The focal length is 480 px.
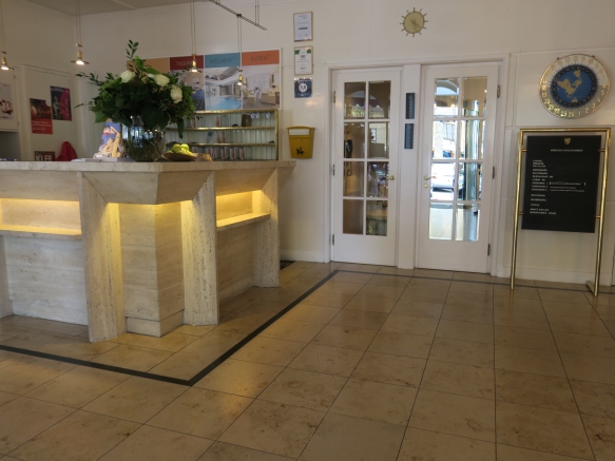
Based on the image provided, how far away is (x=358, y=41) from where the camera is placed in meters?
5.32

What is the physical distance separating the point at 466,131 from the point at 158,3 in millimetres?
4026

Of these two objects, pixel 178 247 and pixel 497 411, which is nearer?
pixel 497 411

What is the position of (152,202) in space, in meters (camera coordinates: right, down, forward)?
(-0.99, -0.18, 3.08)

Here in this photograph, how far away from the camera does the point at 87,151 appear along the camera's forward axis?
21.7ft

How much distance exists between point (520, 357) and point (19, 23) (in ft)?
20.9

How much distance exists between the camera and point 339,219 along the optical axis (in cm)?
578

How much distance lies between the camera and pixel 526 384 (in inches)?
108

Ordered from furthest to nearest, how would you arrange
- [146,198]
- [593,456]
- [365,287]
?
1. [365,287]
2. [146,198]
3. [593,456]

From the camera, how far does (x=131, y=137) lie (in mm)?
3341

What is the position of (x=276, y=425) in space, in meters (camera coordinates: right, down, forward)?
(-0.15, 0.96, 2.35)

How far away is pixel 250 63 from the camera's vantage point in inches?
227

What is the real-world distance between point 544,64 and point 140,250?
13.7 feet

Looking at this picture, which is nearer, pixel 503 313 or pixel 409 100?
pixel 503 313

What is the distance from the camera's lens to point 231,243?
4335mm

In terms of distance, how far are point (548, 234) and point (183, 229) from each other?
3.69 m

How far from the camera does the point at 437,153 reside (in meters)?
5.28

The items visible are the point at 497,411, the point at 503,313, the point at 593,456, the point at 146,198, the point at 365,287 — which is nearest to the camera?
the point at 593,456

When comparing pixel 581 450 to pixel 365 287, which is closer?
pixel 581 450

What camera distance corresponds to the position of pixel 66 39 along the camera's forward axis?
640cm

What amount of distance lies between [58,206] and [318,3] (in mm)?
3574

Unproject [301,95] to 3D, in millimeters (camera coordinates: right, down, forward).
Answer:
(-73, -1590, 5630)

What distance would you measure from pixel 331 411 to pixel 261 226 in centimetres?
246
